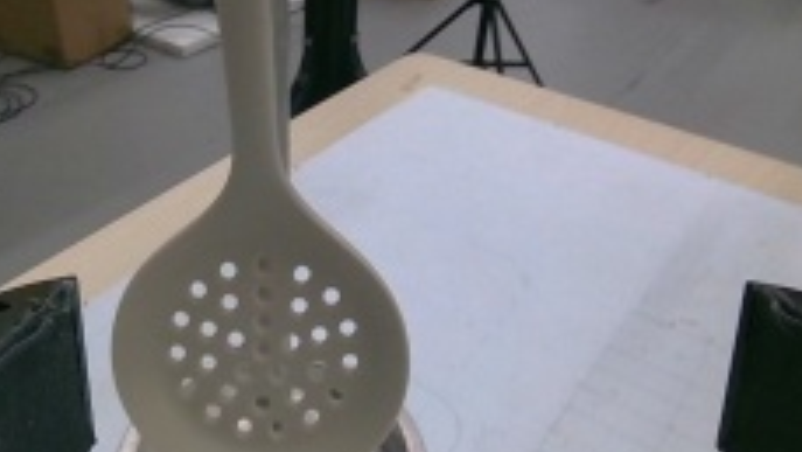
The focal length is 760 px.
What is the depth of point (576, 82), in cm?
221.3
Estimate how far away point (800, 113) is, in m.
2.094
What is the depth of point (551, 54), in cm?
237.2
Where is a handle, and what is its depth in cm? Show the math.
Pixel: (260, 131)
Endpoints: (218, 21), (285, 21)
Apparent size = 285 − 218 = 67 px
Physical size ≈ 2.0 cm
Depth = focal length × physical size / apparent size = 760 × 2.0 / 67 = 22.7 cm
